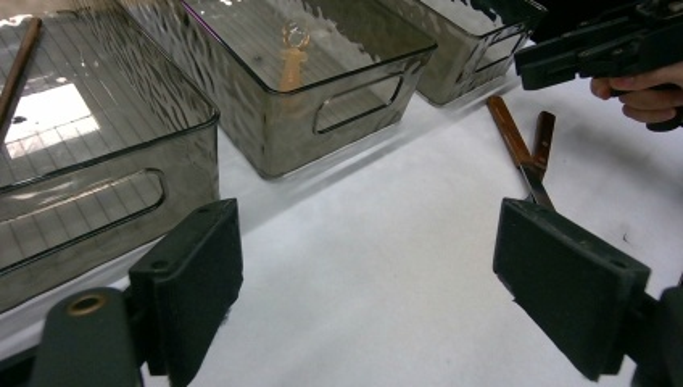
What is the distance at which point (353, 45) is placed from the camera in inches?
13.15

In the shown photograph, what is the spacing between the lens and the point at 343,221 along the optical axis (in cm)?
24.1

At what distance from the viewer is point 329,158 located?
0.275 metres

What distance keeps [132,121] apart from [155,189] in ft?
0.218

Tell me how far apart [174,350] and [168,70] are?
173mm

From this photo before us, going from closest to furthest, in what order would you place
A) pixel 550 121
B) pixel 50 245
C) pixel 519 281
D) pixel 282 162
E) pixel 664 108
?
pixel 519 281, pixel 50 245, pixel 282 162, pixel 664 108, pixel 550 121

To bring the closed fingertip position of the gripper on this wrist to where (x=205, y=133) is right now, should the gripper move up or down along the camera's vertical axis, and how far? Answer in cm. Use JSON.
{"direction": "up", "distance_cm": 3.6}

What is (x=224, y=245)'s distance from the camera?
85 mm

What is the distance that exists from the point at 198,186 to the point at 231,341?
0.276 feet

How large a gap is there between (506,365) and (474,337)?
0.023 metres

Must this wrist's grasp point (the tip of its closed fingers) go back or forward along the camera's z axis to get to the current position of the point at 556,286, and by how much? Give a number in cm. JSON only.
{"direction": "back", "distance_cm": 3.6}

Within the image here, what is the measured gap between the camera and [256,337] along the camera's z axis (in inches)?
7.24

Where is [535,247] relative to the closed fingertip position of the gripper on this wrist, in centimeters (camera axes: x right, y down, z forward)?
(3.6, 0.5, -3.1)

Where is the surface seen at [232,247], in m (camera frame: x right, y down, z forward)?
(-0.028, 0.014, 0.091)

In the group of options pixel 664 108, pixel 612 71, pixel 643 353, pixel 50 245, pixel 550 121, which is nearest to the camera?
pixel 643 353

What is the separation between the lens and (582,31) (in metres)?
0.307

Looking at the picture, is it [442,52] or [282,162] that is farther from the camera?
[442,52]

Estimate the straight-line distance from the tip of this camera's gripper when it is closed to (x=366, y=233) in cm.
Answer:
12.8

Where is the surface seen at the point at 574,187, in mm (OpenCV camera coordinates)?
(214, -6, 320)

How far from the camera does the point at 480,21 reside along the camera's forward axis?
42.5 cm

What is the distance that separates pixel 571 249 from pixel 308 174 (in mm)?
203

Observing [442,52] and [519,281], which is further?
[442,52]

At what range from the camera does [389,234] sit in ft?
0.796

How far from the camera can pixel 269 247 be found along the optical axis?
21.8 cm

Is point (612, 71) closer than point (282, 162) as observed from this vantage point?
No

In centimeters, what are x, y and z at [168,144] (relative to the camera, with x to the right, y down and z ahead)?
(-7.7, -2.2, 15.6)

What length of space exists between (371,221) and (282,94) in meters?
0.107
